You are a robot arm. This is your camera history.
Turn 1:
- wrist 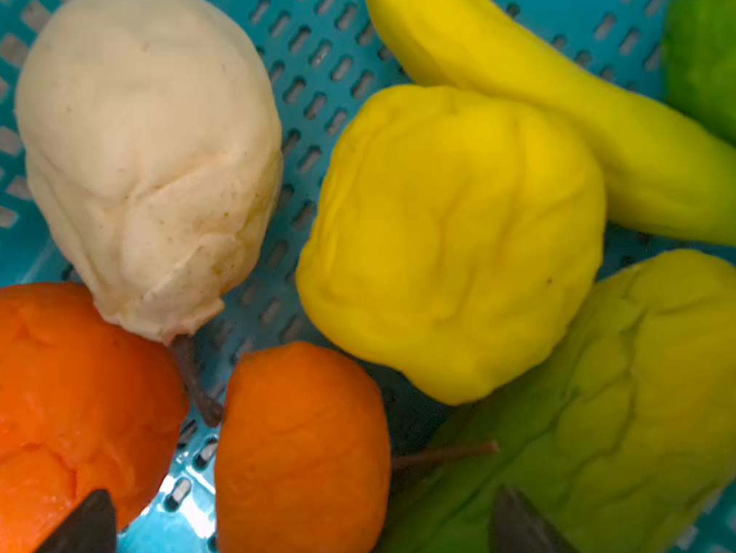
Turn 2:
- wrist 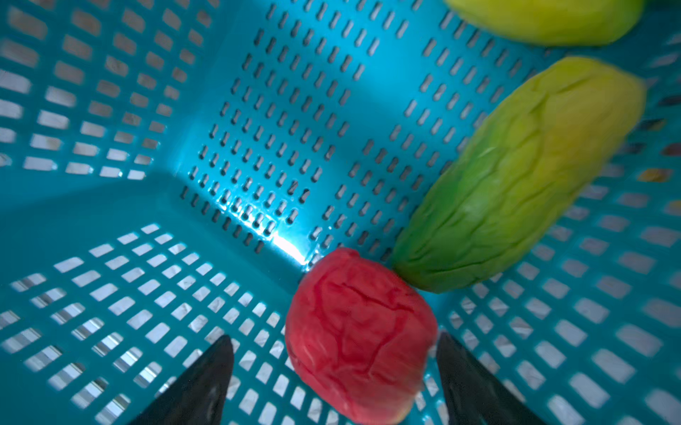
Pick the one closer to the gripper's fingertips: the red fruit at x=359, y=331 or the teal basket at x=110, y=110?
the red fruit
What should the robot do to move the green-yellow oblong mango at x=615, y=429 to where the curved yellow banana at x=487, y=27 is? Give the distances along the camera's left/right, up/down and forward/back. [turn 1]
left 1.8 cm; up 8.9 cm; forward 2.4 cm
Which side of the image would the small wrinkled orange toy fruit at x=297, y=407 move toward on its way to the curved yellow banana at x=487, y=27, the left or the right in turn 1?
right
